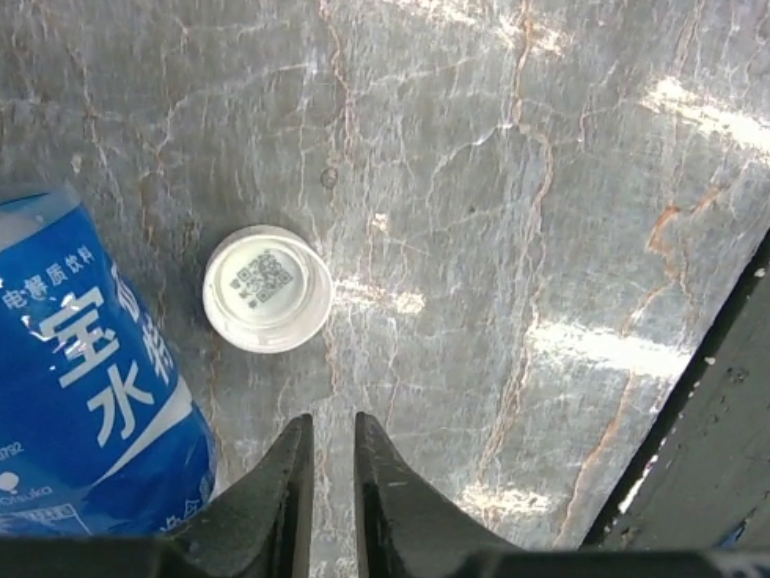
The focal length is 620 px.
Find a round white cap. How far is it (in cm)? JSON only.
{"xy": [271, 288], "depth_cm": 16.0}
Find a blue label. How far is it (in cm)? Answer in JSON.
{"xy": [14, 401], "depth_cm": 9.4}
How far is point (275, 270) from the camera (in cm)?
15.8
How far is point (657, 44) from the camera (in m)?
0.158
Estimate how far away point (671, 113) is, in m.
0.167
